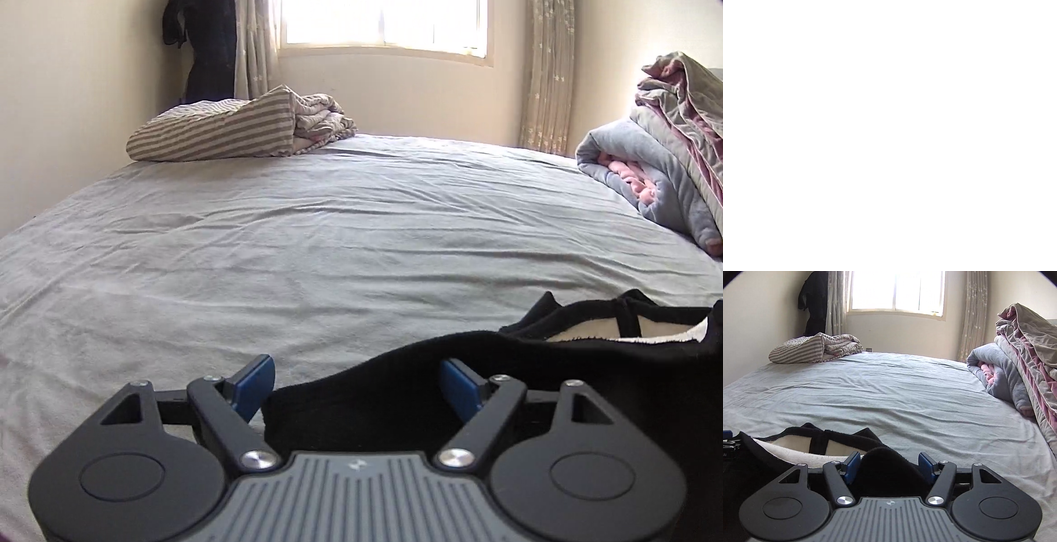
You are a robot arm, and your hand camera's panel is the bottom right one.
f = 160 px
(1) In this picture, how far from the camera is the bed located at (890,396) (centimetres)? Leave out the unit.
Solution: 44.1
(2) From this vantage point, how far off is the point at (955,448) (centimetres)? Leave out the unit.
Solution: 27.2
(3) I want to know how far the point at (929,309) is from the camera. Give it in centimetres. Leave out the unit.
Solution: 176.3
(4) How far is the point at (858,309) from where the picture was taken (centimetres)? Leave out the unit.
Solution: 179.2
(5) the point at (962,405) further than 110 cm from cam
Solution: no
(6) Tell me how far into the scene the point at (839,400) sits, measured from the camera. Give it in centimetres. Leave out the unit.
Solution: 40.2
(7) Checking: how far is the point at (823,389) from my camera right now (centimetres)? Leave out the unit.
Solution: 47.1
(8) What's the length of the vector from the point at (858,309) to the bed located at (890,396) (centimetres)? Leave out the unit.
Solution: 206.8
